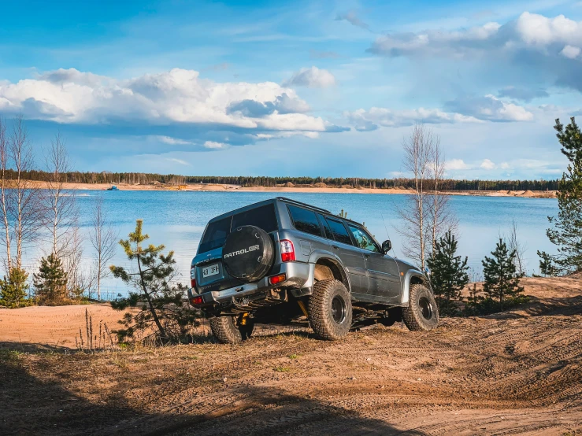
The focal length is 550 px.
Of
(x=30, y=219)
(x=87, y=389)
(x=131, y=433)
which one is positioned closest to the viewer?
(x=131, y=433)

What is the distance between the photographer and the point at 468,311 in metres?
20.2

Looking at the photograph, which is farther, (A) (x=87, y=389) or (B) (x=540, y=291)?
(B) (x=540, y=291)

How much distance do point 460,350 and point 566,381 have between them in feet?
6.10

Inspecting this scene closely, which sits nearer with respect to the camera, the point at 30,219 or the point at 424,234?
the point at 30,219

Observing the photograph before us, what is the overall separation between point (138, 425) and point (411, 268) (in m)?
7.30

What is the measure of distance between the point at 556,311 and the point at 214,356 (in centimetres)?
1449

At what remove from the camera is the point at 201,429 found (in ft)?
15.8

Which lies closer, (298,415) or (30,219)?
(298,415)

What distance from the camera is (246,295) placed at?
804cm

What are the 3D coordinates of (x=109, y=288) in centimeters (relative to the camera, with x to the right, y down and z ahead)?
(-968, 375, 2947)

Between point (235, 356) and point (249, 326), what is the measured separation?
2.40 m

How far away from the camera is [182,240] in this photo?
41.5m

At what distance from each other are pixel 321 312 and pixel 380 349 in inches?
41.1

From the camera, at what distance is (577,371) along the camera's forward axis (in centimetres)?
726

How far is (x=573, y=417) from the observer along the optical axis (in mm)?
5633

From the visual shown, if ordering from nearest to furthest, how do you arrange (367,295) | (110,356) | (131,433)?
(131,433) → (110,356) → (367,295)

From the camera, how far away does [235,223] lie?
8.70 metres

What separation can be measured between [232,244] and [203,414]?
3129 millimetres

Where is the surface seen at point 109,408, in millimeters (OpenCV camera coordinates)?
(-1769, 1858, 5406)

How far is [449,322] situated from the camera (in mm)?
12734

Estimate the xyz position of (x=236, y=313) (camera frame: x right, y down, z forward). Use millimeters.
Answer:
(-875, 1541, 8914)

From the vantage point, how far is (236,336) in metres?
9.30
